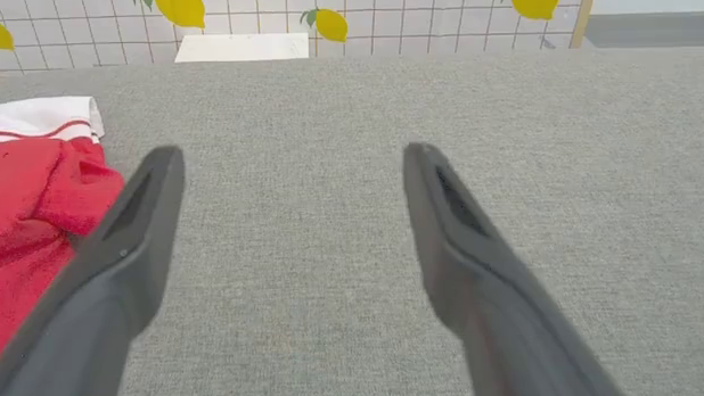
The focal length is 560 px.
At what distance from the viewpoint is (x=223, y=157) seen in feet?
1.062

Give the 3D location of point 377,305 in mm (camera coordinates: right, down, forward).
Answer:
(10, 46, 253)

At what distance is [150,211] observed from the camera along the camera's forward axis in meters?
0.087

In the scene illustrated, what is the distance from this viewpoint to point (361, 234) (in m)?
0.282

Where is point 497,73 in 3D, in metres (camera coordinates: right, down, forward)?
(0.106, -0.093, 0.420)

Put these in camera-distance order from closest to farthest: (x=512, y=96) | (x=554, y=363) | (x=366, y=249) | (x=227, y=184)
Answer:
(x=554, y=363), (x=366, y=249), (x=227, y=184), (x=512, y=96)

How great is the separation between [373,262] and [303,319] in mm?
44

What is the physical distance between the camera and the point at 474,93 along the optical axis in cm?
38.9

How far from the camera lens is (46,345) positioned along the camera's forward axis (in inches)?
2.55

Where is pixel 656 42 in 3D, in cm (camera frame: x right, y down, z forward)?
(62.6, -32.5, 120.1)

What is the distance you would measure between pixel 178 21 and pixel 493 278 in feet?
2.980

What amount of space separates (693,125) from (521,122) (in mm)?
103

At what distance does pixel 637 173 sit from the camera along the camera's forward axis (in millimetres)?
326

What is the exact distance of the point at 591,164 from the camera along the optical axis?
0.330 metres

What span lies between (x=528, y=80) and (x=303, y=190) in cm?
20.1

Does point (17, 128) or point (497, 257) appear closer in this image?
point (497, 257)

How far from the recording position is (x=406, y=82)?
404mm

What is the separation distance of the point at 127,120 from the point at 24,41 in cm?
69.9

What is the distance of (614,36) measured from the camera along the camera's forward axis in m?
1.185

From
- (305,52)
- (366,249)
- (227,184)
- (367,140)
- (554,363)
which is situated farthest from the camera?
(305,52)

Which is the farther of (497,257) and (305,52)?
(305,52)

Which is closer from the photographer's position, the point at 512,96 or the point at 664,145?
the point at 664,145

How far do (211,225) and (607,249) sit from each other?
0.624 ft
